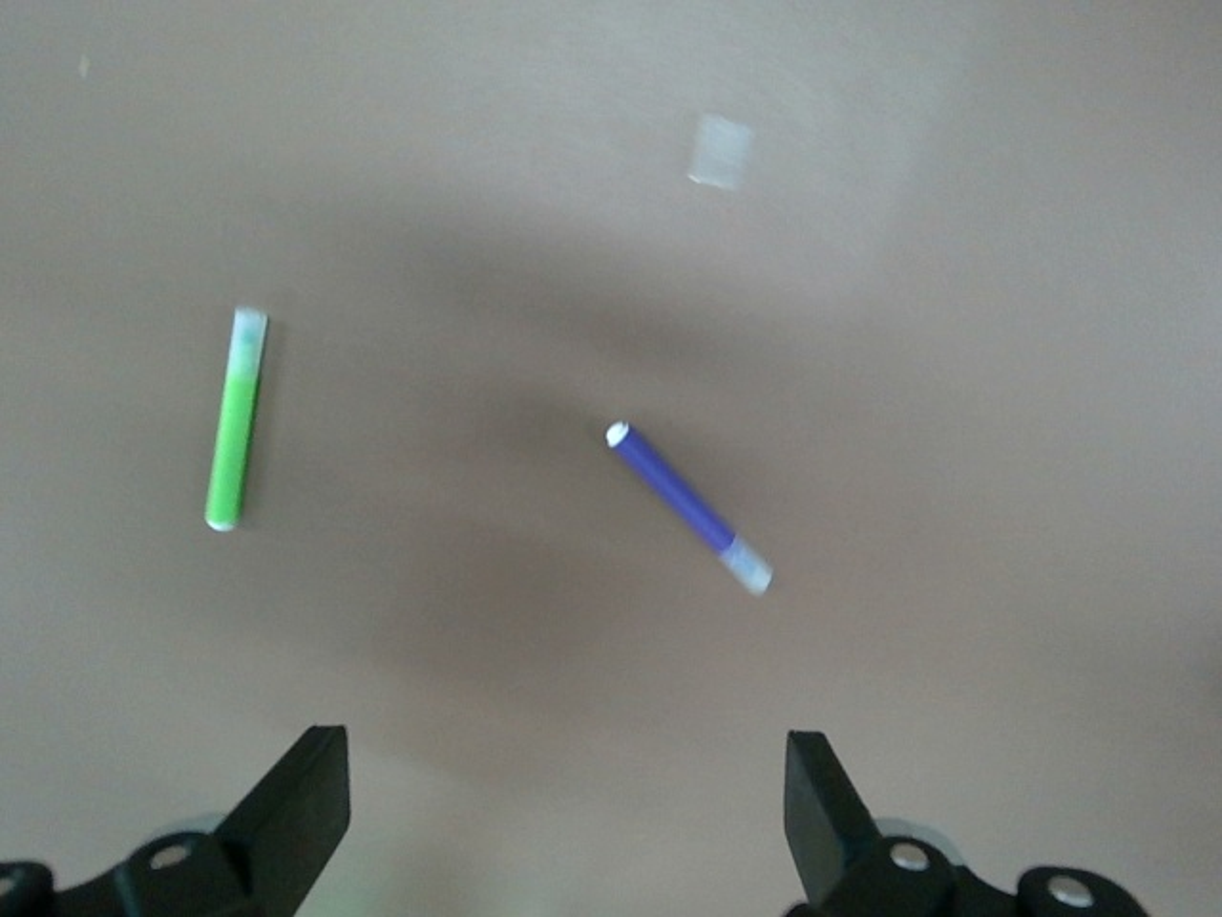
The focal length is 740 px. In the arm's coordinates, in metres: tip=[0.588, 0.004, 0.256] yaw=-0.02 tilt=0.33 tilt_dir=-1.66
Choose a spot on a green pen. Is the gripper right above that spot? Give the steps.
Green pen: pixel (231, 423)
Going straight down, the gripper lands at: (607, 387)
Error right in the picture ≈ -0.209 m
Error up in the picture ≈ -0.016 m
Picture right, in the arm's axes = (cos(yaw), sin(yaw)) = (cos(-0.02), sin(-0.02)) = (1.000, -0.020)
Picture up, in the arm's axes = (-sin(yaw), cos(yaw)) = (0.020, 1.000)
Move = error right · picture right + error up · picture up = -0.209 · (1.000, -0.020) + (-0.016) · (0.020, 1.000) = (-0.209, -0.012) m
New position = tip + move = (0.588, 0.004) + (-0.209, -0.012) = (0.379, -0.008) m
Distance to move = √((-0.209)² + (-0.012)²) = 0.209 m
Lined up (within 0.02 m)? 0.209 ≥ 0.02, so no
